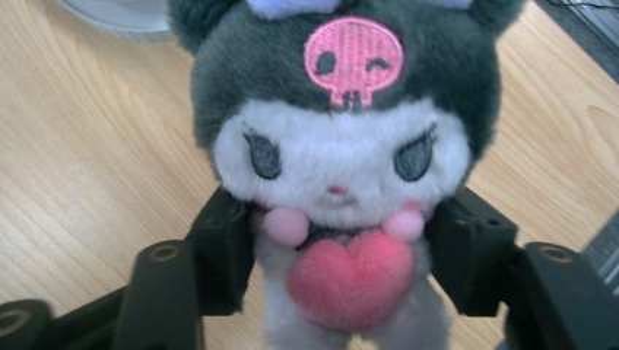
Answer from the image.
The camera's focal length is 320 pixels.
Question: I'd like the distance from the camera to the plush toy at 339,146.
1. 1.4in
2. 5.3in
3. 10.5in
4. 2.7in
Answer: 4

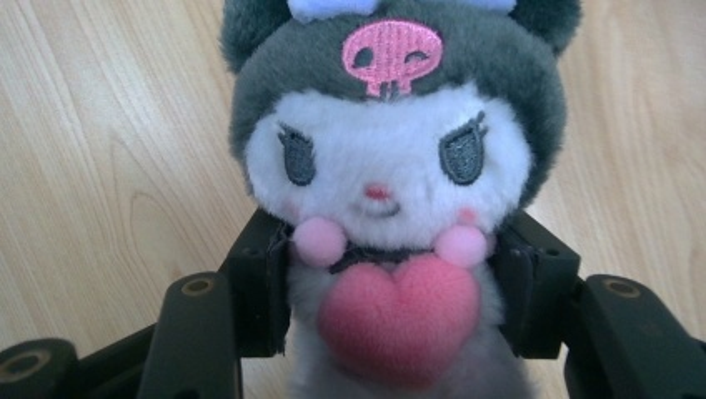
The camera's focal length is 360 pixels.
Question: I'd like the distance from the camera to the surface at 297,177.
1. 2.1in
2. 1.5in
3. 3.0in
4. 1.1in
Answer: 3

